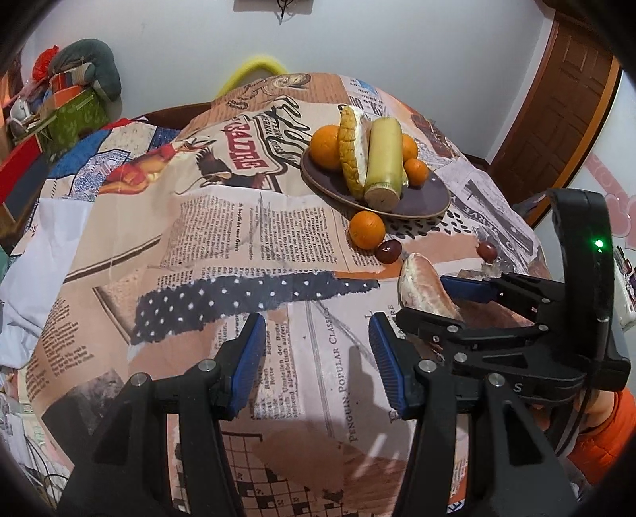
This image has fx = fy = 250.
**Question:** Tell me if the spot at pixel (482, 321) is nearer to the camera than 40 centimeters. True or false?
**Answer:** True

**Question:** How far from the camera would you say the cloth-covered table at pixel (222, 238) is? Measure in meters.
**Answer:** Around 0.185 meters

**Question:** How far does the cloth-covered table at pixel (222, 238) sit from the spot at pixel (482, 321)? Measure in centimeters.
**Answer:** Around 23.8 centimeters

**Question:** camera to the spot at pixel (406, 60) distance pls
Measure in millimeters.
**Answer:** Around 1107 millimeters

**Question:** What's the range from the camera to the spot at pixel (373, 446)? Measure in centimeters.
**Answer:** Around 10.8 centimeters

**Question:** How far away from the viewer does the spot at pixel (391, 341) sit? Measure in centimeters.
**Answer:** Around 9.0 centimeters

